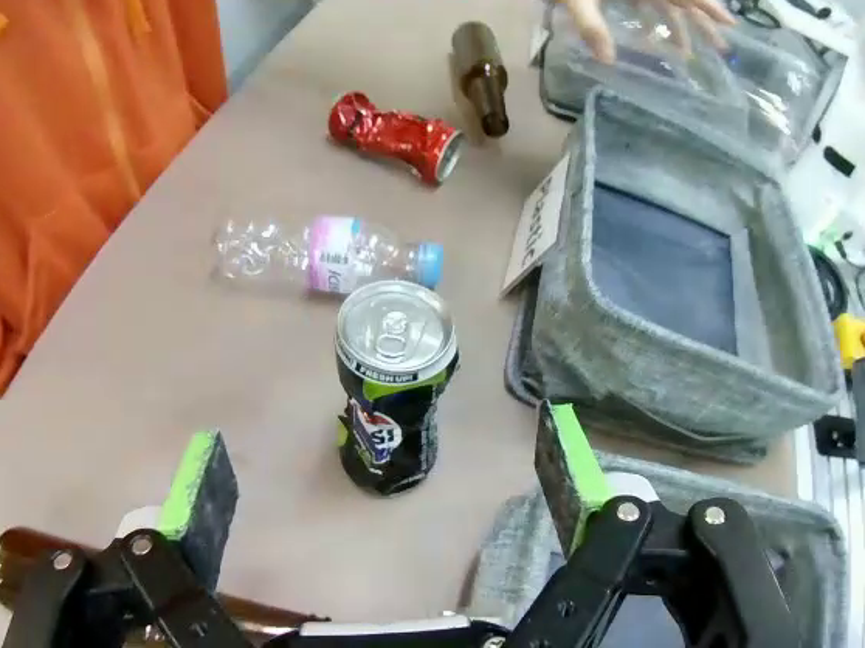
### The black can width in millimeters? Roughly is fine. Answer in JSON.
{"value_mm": 49}

